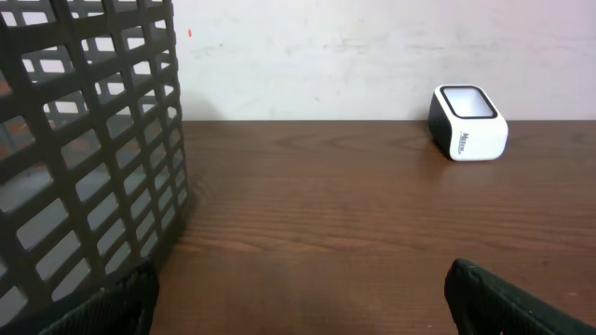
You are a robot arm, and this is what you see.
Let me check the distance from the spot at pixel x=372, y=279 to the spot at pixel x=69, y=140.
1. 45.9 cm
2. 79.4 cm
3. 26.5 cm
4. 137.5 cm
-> 3
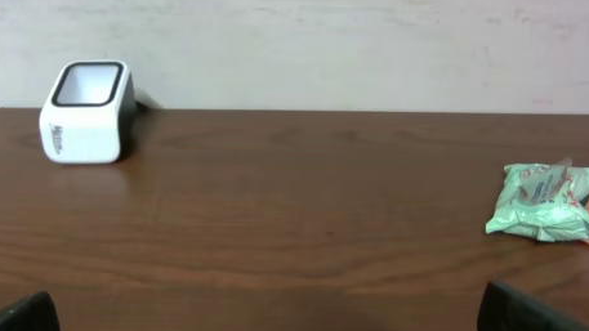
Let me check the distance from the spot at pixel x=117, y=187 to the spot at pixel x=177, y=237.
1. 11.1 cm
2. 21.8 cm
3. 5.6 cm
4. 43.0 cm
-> 1
